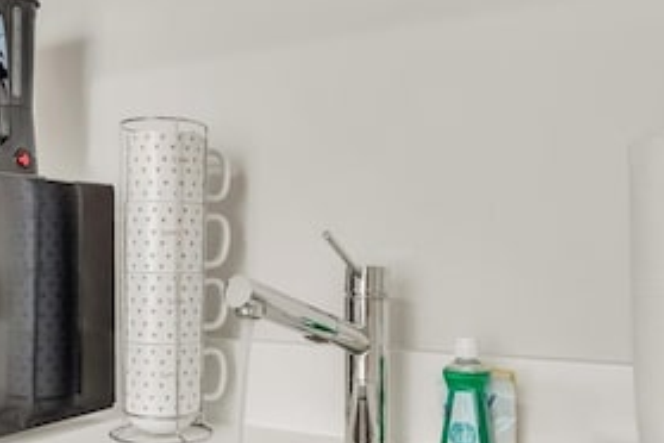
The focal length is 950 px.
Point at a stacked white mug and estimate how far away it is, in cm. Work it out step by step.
Location: (167, 277)
Edge pixels: (165, 441), (170, 120)
Size in pixels = √((170 − 165)² + (441 − 120)²) = 321 px
True size ≈ 33.0 cm
Distance from the camera = focal length × true size ÷ size in pixels = 950 × 33.0 ÷ 321 = 97.7 cm
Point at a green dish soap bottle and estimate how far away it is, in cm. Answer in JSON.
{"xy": [467, 413], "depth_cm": 84.7}
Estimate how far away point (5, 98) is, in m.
1.02
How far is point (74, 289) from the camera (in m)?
1.03
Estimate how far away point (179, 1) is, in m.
1.12
